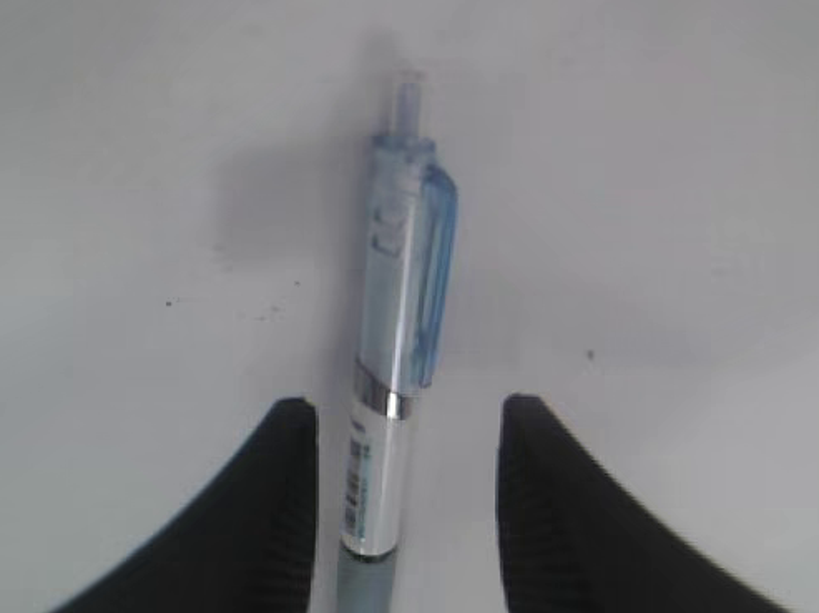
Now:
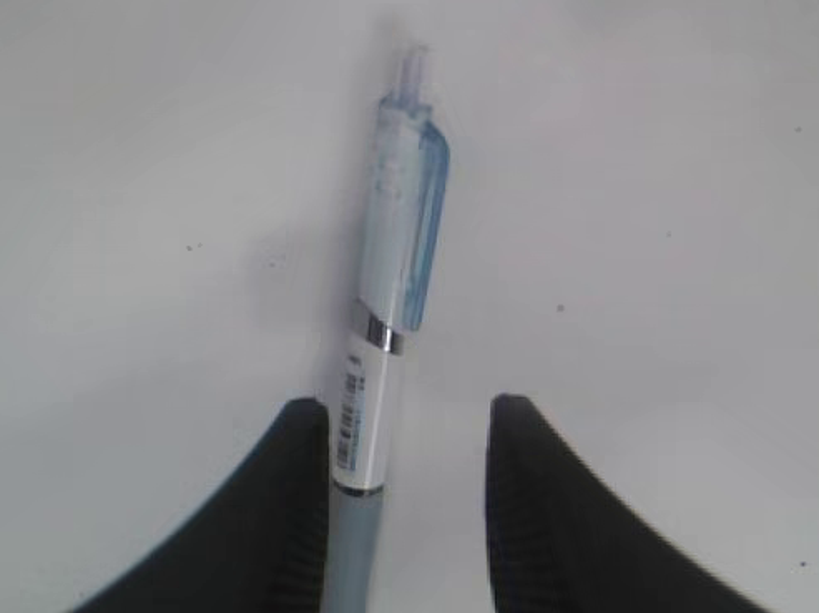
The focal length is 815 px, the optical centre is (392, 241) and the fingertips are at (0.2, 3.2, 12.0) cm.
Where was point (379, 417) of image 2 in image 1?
[387, 483]
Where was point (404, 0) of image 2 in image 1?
[395, 17]
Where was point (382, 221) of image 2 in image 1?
[381, 281]
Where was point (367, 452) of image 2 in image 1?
[376, 519]
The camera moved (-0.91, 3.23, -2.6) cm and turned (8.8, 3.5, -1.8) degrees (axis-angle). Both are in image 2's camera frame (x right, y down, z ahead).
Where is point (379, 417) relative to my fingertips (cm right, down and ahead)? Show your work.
Same point in image 1: (387, 483)
Lens distortion: small
Without the rotation = (387, 483) rotated by (-8.8, -3.5, 1.8) degrees = (325, 627)
Shift in y = 627 - 417 = 210 px
Pixels from centre = 627 - 241 = 386 px
Depth = (focal length × move down - pixels from centre × move ahead) / shift = (815 × 3.23 - 386 × (-2.6)) / 210 = (2632.45 - (-1003.6)) / 210 = 3636.05 / 210 = 17.3 cm
Right of the camera = (x - centre x) × depth / focal length = (379 - 392) × 17.3 / 815 = -0.3 cm
Down from the camera = (y - centre y) × depth / focal length = (417 - 241) × 17.3 / 815 = 3.7 cm
Offset = (right, down, depth) - fingertips = (-0.3, 3.7, 17.3) - (0.2, 3.2, 12.0) = (-0.5, 0.5, 5.3) cm
Is that point where the fingertips would close? no
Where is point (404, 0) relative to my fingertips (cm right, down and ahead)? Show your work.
Same point in image 1: (395, 17)
Lens distortion: small
Without the rotation = (395, 17) rotated by (-8.8, -3.5, 1.8) degrees = (351, 146)
Shift in y = 146 - 0 = 146 px
Pixels from centre = 146 - 241 = -95 px
Depth = (focal length × move down - pixels from centre × move ahead) / shift = (815 × 3.23 - (-95) × (-2.6)) / 146 = (2632.45 - 247) / 146 = 2385.45 / 146 = 16.3 cm
Right of the camera = (x - centre x) × depth / focal length = (404 - 392) × 16.3 / 815 = 0.2 cm
Down from the camera = (y - centre y) × depth / focal length = (0 - 241) × 16.3 / 815 = -4.8 cm
Offset = (right, down, depth) - fingertips = (0.2, -4.8, 16.3) - (0.2, 3.2, 12.0) = (0.0, -8.0, 4.3) cm
Is that point where the fingertips would close? no
